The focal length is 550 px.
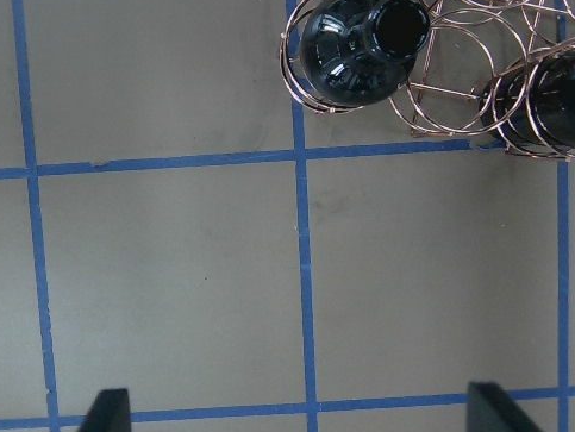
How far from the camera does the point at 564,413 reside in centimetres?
55.3

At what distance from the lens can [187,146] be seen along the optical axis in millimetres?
499

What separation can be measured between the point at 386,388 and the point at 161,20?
1.311ft

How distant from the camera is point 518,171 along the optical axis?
0.52m

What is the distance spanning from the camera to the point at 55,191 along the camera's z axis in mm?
497

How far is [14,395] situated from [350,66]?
0.44 m

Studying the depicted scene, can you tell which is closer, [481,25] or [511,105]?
[511,105]

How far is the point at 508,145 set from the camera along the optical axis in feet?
1.65

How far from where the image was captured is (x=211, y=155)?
50.1cm

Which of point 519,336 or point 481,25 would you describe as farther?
point 519,336

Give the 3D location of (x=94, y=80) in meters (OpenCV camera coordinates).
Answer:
(-0.174, -0.122, 0.486)

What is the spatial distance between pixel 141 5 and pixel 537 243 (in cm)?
42.2

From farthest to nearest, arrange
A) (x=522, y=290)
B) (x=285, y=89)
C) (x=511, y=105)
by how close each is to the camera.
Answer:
(x=522, y=290) > (x=285, y=89) > (x=511, y=105)

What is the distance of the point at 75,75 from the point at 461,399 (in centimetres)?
47.0

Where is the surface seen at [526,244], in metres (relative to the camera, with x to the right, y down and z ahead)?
(0.221, 0.026, 0.528)

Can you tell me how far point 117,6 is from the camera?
0.48 meters

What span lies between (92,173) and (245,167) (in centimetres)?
14.1

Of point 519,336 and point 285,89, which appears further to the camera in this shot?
point 519,336

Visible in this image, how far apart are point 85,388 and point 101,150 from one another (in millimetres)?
227

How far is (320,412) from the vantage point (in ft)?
1.77

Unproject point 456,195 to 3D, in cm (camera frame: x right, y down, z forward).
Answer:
(15.5, -1.9, 51.9)

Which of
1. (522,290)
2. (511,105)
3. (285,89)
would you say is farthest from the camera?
(522,290)

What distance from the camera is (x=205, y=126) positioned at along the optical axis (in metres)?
0.50
